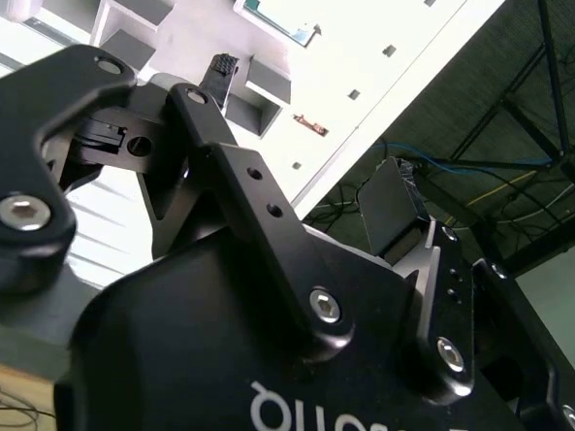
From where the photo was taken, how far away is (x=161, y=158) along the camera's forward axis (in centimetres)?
11.4

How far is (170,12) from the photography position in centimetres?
25.3

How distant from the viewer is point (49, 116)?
7.5 cm

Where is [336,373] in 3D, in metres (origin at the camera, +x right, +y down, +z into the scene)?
(0.009, 0.029, 0.072)

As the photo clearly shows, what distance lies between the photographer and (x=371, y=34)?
0.270m

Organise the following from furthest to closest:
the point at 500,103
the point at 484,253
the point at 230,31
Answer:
the point at 484,253 → the point at 500,103 → the point at 230,31

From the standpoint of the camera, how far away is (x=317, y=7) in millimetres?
246

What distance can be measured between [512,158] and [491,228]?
31.6cm

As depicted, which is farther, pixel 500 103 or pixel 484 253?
pixel 484 253

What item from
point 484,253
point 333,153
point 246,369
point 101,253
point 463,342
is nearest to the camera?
point 246,369

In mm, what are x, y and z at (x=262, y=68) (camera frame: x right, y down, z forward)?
(-18, -106, 275)

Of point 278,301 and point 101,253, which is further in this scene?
point 101,253

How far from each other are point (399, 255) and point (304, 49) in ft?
0.586

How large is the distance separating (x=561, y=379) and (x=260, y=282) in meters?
0.091

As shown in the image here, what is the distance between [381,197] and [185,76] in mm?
199

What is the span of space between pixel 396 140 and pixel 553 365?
1.202m

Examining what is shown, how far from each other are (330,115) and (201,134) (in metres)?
0.230

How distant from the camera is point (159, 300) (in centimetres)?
6.5

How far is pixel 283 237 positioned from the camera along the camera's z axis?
80 mm

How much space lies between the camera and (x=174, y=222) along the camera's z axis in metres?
0.106

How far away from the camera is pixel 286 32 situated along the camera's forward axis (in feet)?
0.834

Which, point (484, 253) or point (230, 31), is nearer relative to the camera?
point (230, 31)

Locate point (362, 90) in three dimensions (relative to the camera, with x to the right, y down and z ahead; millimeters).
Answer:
(58, -97, 299)
